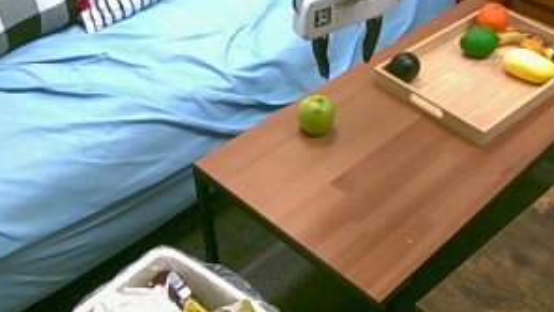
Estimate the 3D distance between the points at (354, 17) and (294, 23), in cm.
10.4
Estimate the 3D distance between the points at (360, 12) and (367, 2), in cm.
2.0
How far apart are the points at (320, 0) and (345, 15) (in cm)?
6.4
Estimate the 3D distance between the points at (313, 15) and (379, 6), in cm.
13.3
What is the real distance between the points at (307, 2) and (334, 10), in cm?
5.6
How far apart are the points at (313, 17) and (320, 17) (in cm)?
1.5
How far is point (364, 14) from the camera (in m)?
1.226
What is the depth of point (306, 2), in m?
1.147
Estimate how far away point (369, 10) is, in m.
1.230
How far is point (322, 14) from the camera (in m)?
1.174
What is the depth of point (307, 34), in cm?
117.4
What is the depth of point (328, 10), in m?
1.178
